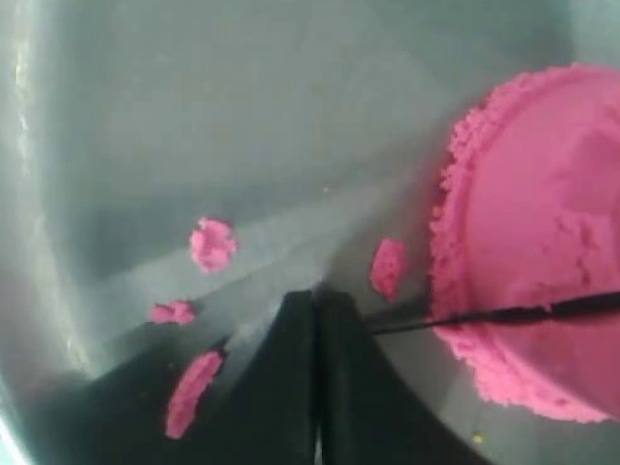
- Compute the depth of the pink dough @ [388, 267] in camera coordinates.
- Approx. 12.1 centimetres.
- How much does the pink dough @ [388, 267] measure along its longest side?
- Approx. 1.0 centimetres.
